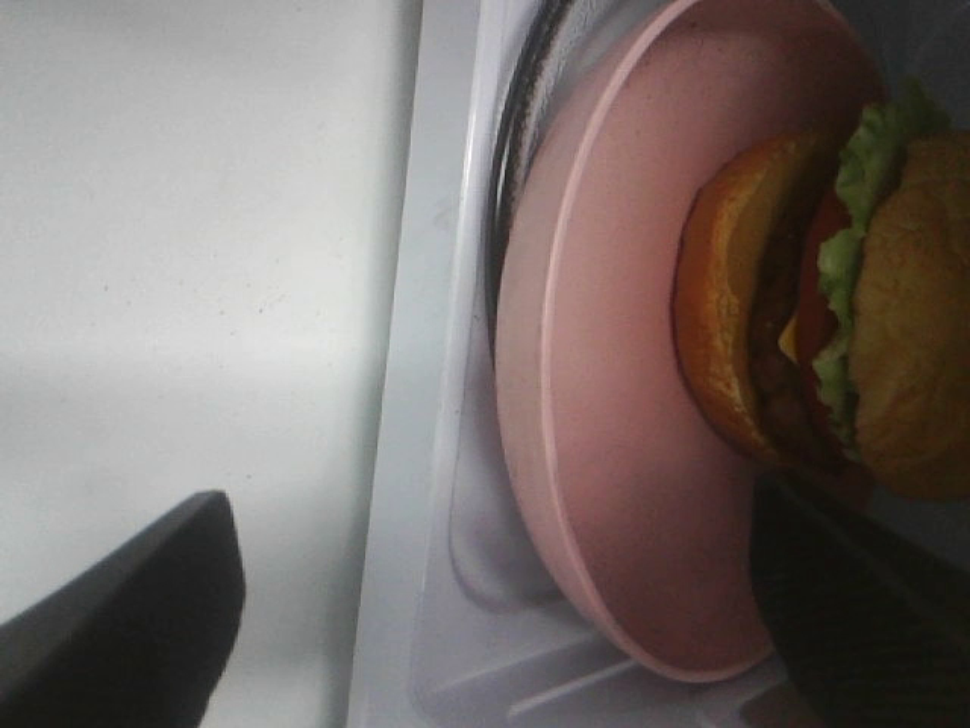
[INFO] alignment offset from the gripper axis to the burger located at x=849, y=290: Right 9 cm, up 1 cm.
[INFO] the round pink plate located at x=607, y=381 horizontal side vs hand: Right.
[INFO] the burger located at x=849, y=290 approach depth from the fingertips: 8 cm.
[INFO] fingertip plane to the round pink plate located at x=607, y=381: 10 cm.
